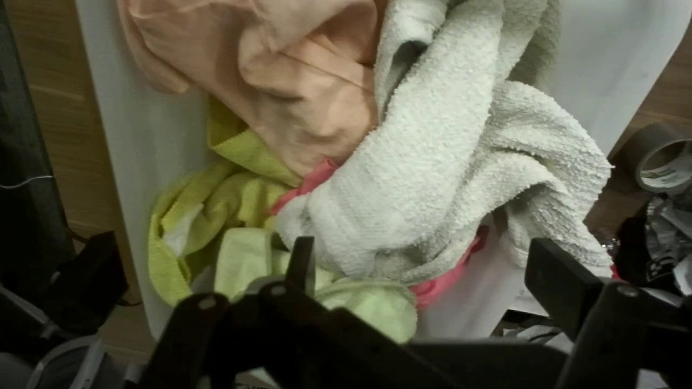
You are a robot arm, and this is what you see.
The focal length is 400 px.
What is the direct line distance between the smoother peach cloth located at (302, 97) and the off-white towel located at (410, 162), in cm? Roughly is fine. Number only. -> 7
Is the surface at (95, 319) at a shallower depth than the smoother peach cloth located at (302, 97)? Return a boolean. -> False
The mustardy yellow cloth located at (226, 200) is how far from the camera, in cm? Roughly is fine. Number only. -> 30
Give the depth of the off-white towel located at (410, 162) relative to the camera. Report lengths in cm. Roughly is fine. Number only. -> 20
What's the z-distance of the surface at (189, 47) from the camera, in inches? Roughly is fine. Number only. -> 8
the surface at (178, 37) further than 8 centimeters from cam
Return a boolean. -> True
